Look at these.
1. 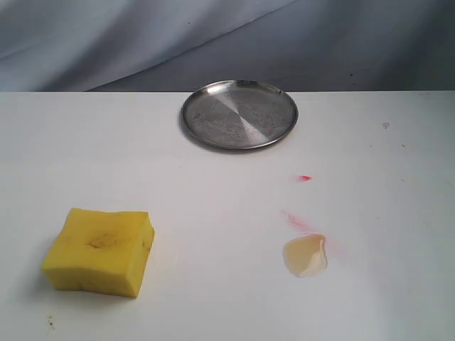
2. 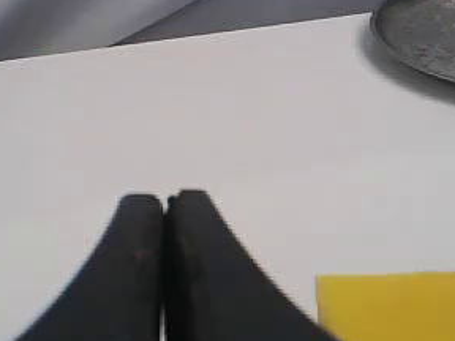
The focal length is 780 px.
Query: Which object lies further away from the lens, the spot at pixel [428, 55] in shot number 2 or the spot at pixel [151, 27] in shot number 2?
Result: spot at pixel [151, 27] in shot number 2
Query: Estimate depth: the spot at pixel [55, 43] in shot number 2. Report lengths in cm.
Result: 74.9
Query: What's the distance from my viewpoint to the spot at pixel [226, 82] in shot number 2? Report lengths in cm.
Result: 46.7
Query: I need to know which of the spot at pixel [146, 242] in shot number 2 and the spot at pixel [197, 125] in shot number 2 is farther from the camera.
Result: spot at pixel [197, 125] in shot number 2
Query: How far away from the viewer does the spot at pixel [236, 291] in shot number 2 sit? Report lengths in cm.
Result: 8.9
